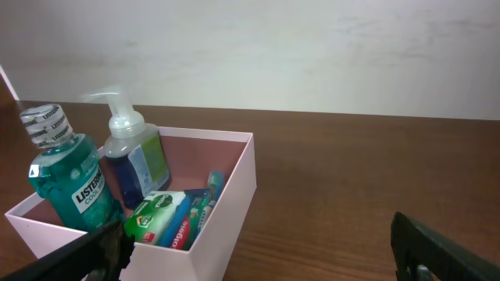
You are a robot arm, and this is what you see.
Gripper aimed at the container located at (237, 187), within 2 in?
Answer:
no
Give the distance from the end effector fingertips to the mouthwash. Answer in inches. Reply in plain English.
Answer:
The separation between the fingertips and the mouthwash measures 8.7 in.
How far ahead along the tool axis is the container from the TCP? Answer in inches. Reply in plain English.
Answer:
Looking down the gripper's axis, the fingertips are behind the container by 6.7 in.
